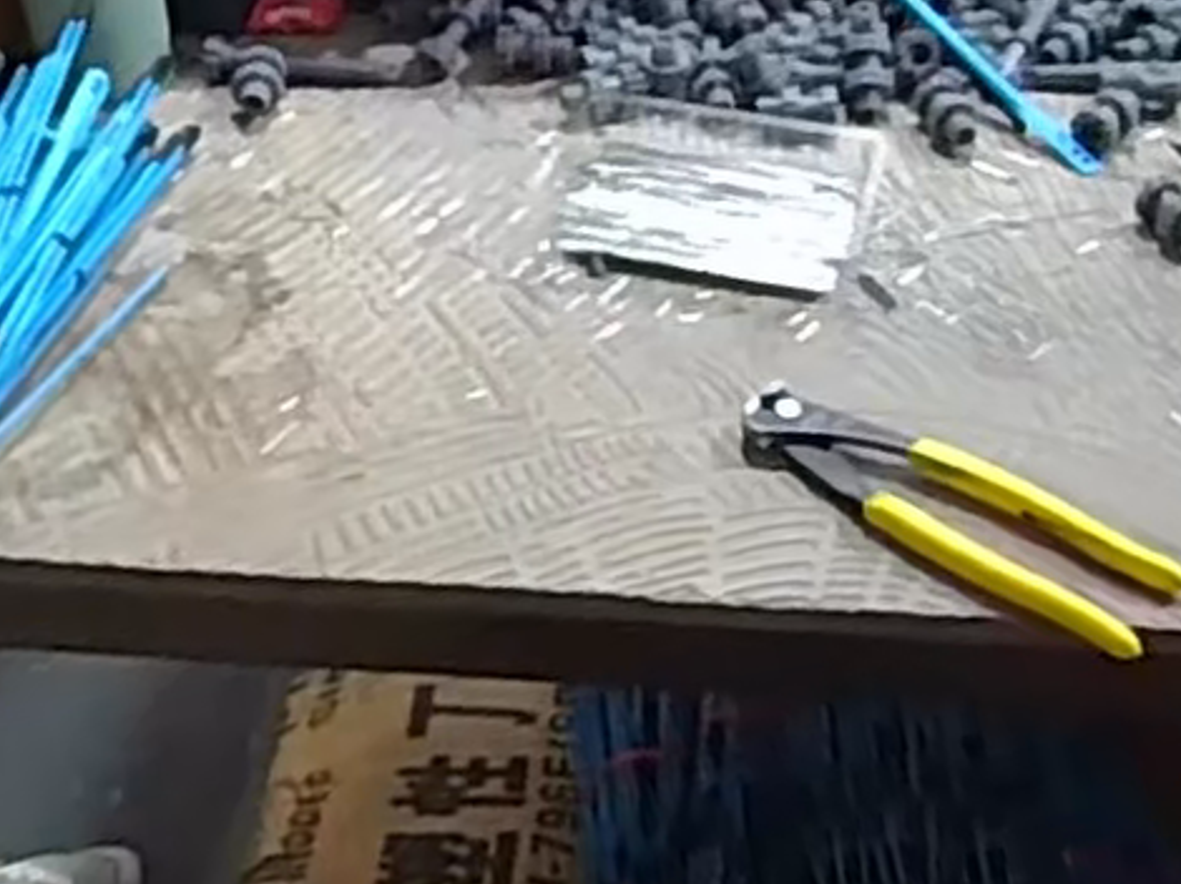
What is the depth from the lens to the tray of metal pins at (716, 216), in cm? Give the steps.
Edge pixels: (565, 173), (862, 220)
True size across the view: about 13.7 cm
Size in pixels = sqrt((862 - 565)^2 + (220 - 173)^2) = 301 px
Focal length: about 1700 px
Distance = focal length * true size / size in pixels = 1700 * 13.7 / 301 = 77.4 cm
